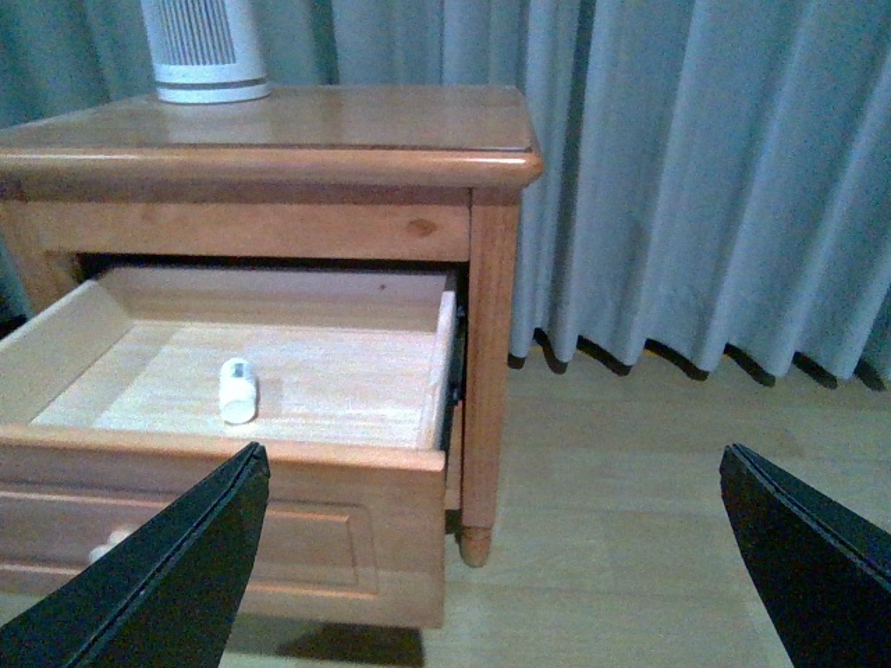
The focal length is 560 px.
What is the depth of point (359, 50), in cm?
80.9
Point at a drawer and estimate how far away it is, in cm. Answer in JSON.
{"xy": [348, 515], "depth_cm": 30.5}
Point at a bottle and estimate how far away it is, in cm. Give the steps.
Pixel: (240, 390)
Edges: (217, 391), (258, 391)
Apparent size = 258 − 217 = 41 px
True size ≈ 2.8 cm
Distance from the camera = focal length × true size ÷ apparent size = 560 × 2.8 ÷ 41 = 38.2 cm
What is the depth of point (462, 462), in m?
0.587
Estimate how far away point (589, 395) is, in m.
1.009
